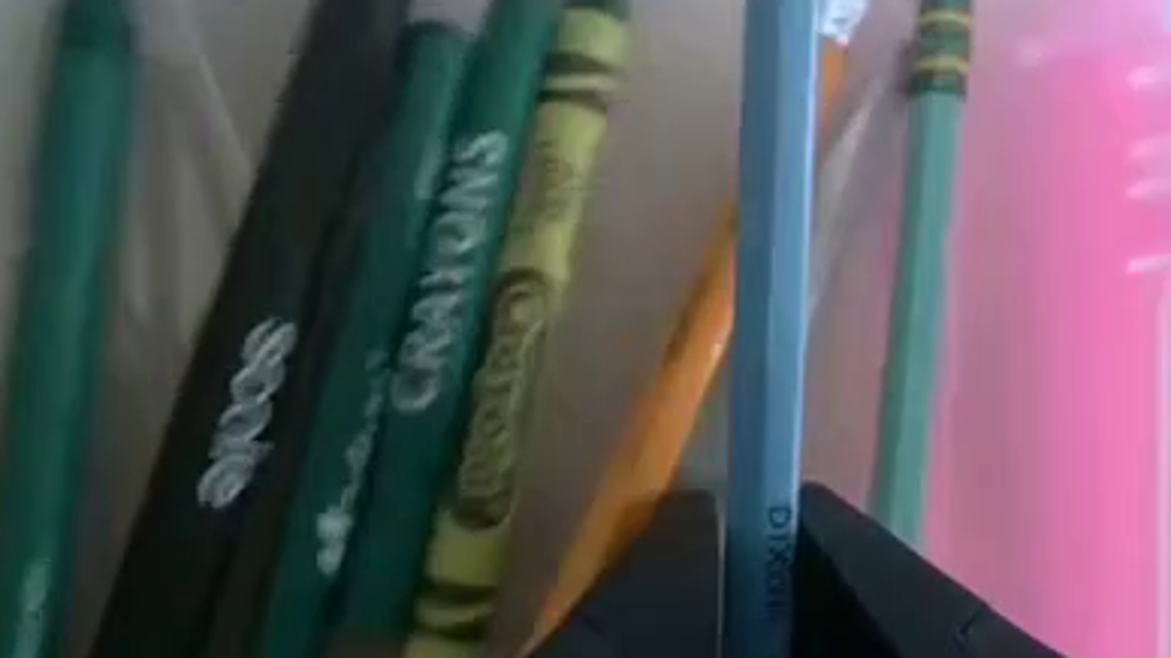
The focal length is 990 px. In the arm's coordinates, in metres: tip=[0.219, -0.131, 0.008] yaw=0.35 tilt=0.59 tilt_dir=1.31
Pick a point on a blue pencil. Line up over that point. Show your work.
Blue pencil: at (768, 173)
Going straight down, the gripper lands at: (688, 520)
Gap right in the image: about -0.011 m (measured in the arm's xy plane; from this camera angle, the point appears right of the landing spot)
Gap up in the image: about 0.032 m
Image right, in the arm's axes = (cos(yaw), sin(yaw)) = (cos(0.35), sin(0.35)) = (0.939, 0.343)
Image up, in the arm's axes = (-sin(yaw), cos(yaw)) = (-0.343, 0.939)
Move = gap right * image right + gap up * image up = -0.011 * (0.939, 0.343) + 0.032 * (-0.343, 0.939) = (-0.021, 0.026) m
Target = tip + move = (0.219, -0.131) + (-0.021, 0.026) = (0.198, -0.105) m
Length of the move = sqrt((-0.021)^2 + 0.026^2) = 0.033 m
Lined up already (within 0.02 m)? 0.033 >= 0.02, so no
